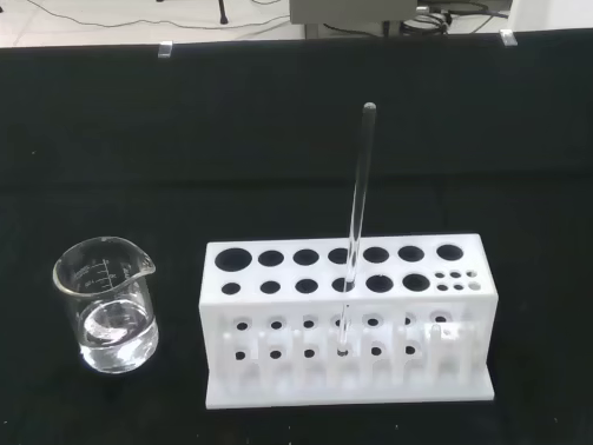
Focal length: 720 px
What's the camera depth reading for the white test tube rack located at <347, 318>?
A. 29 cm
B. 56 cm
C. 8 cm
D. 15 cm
B
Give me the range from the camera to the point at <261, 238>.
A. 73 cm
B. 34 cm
A
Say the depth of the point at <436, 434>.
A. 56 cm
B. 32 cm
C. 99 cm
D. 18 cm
A
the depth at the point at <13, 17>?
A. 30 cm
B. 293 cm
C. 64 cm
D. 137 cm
B
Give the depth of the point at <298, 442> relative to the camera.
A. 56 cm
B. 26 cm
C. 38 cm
A
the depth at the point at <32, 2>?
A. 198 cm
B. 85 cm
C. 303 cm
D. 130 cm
C
